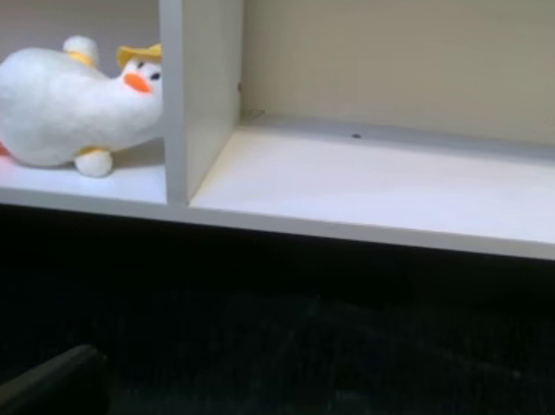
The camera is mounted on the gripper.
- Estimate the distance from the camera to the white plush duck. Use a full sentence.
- The distance between the lens and the white plush duck is 0.303 meters.
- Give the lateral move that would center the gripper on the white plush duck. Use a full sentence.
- In the left-right direction, the white plush duck is displaced from the claw by 0.172 meters to the left.
